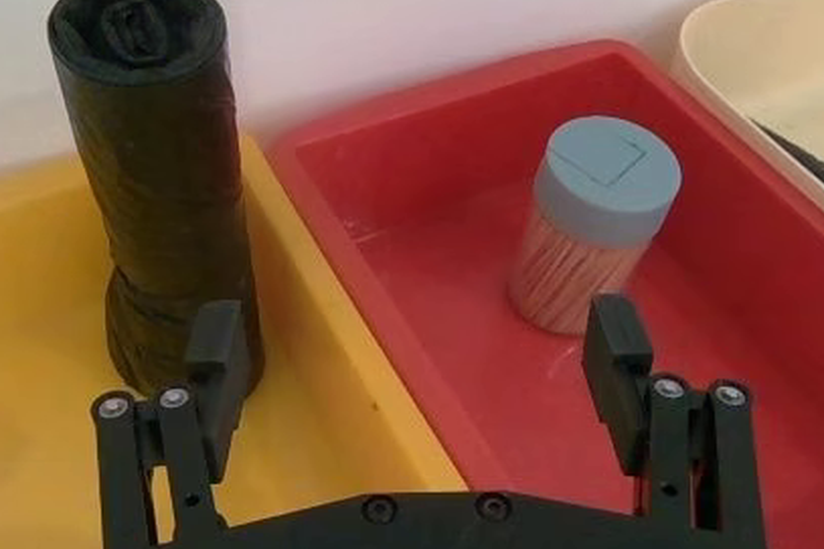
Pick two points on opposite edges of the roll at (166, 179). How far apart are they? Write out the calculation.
Actual size ≈ 3.9 cm
Endpoints: (91, 188), (240, 171)
Size in the image = √((240 − 91)² + (188 − 171)²) = 150 px
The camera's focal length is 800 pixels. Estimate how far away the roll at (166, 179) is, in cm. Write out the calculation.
Distance from the camera = focal length × actual size ÷ size in the image = 800 × 3.9 ÷ 150 = 20.8 cm
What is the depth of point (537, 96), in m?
0.36
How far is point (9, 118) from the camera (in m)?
0.26
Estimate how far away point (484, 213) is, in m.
0.38
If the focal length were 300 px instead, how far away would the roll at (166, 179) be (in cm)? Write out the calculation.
Distance from the camera = focal length × actual size ÷ size in the image = 300 × 3.9 ÷ 150 = 7.8 cm
